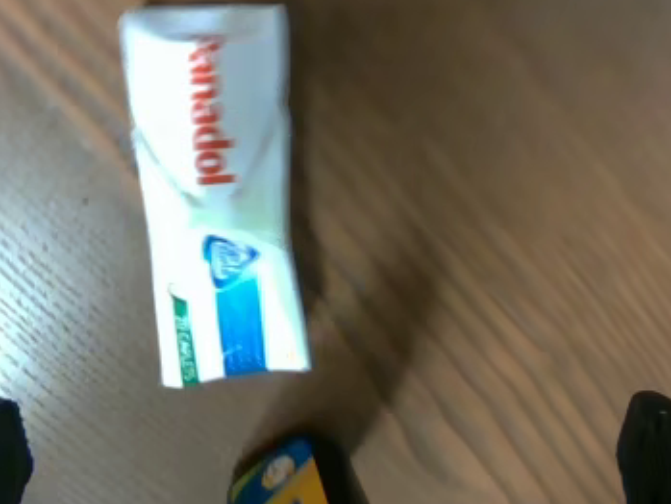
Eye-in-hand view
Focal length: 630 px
How wide is the smooth white Panadol packet located at (x=202, y=50), so I know how far to open the claw?
[A] 16 mm
[B] 27 mm
[C] 45 mm
C
Can you estimate how long the smooth white Panadol packet located at (x=202, y=50) is?
[A] 269 mm
[B] 122 mm
B
What depth does the camera see the smooth white Panadol packet located at (x=202, y=50) at?
[A] 194 mm
[B] 103 mm
A
